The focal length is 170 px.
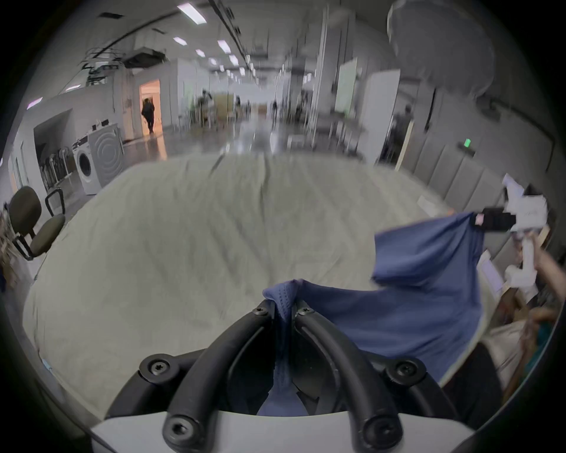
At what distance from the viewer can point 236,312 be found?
0.24m

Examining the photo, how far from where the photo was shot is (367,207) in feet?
1.79

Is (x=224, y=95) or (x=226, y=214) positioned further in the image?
(x=224, y=95)

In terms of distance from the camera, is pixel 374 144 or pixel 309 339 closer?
pixel 309 339

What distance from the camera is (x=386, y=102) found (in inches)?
75.65

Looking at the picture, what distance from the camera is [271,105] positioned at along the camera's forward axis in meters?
5.85

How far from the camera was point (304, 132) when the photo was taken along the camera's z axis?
15.448 ft

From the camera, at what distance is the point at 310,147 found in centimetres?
317.4

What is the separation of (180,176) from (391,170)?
128.0 cm

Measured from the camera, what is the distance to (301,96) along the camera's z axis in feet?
18.73

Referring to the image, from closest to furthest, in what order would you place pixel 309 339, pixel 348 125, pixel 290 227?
pixel 309 339 < pixel 290 227 < pixel 348 125

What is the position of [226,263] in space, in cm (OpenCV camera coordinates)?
(-11.2, 7.2, 31.6)

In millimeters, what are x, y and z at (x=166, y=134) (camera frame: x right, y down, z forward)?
(-4018, -3225, 4314)

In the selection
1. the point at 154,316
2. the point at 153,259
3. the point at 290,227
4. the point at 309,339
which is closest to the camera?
the point at 309,339

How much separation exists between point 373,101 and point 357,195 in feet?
10.43

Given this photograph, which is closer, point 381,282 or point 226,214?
point 381,282

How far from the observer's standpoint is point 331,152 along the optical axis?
9.916 ft

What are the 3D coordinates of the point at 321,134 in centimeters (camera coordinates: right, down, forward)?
(119.4, -285.9, 461.9)

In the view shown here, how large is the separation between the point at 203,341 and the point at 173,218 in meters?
0.33

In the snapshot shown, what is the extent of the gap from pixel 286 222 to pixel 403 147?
123.1cm

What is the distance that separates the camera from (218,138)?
3479mm

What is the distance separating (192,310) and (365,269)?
13.99 inches

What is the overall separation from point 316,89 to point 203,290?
6.28 m
